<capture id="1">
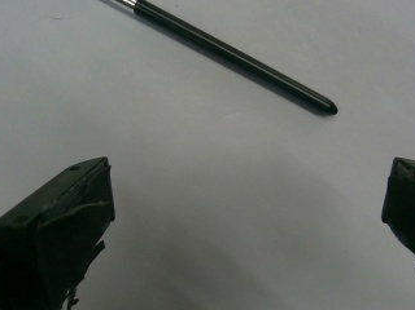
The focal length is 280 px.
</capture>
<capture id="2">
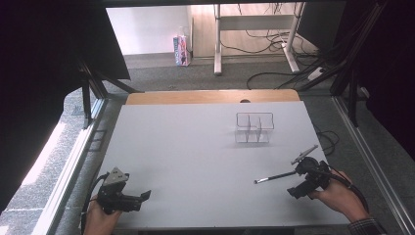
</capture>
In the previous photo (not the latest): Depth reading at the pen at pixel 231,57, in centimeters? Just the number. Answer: 13.0
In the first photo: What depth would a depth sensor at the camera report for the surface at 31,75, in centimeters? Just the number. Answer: 13.4
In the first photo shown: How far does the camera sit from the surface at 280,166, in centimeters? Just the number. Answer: 13.5
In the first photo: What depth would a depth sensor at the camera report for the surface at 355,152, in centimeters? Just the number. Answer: 13.4
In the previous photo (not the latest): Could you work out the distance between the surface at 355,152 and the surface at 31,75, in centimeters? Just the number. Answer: 15.8
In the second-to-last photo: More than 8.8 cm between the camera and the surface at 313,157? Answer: yes
